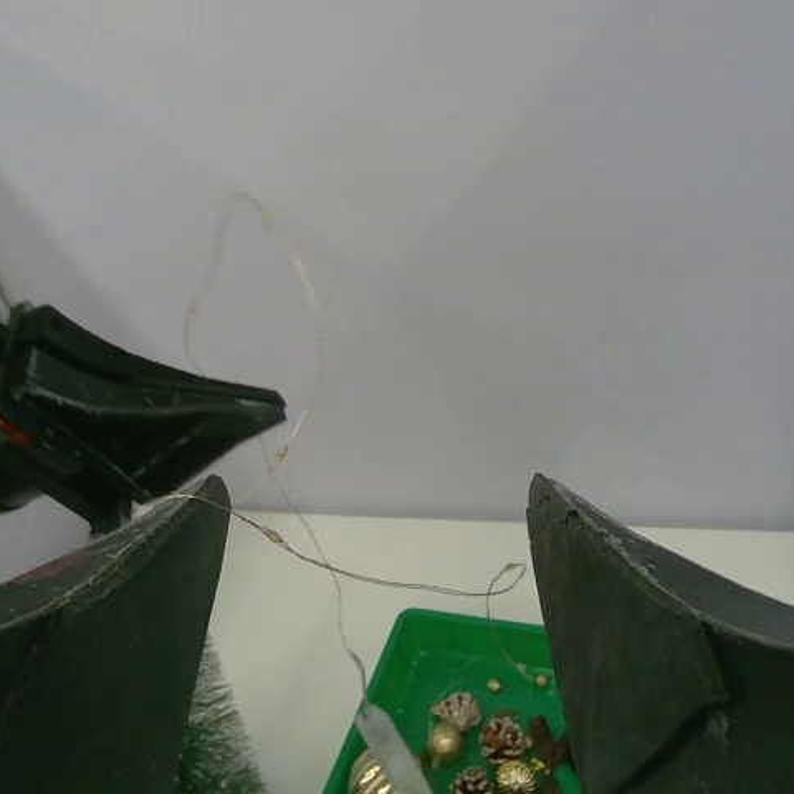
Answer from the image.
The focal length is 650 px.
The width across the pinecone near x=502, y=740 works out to 4.4cm.
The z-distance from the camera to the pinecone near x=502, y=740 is 63.0cm.
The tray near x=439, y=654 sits 77.1cm from the camera.
